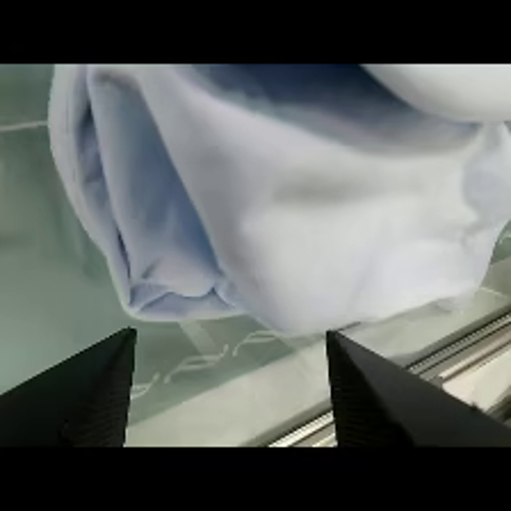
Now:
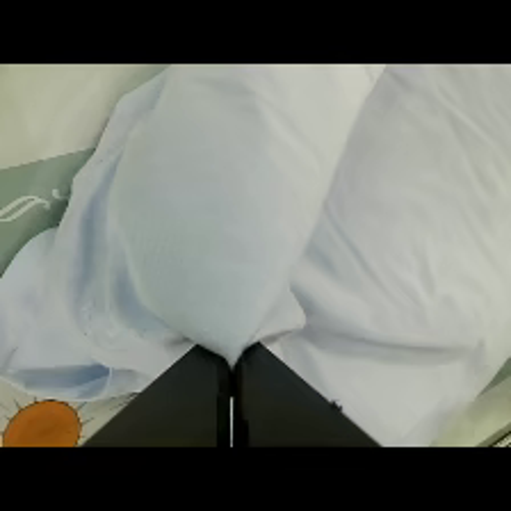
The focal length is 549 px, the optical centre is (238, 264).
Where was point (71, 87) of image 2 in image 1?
out of view
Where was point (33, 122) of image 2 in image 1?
out of view
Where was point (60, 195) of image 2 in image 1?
out of view
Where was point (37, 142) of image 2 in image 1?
out of view
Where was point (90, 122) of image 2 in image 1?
out of view
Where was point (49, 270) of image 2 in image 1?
out of view
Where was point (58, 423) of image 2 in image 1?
out of view
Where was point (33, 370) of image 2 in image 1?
out of view
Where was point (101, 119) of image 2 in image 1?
out of view
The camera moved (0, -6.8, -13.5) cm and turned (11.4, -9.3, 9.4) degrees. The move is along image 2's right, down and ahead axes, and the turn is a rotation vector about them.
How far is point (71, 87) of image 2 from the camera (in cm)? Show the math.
Same point in image 1: out of view, so can't triangulate
Estimated depth ≈ 25.6 cm
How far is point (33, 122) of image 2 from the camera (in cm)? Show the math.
Same point in image 1: out of view, so can't triangulate
Estimated depth ≈ 25.0 cm
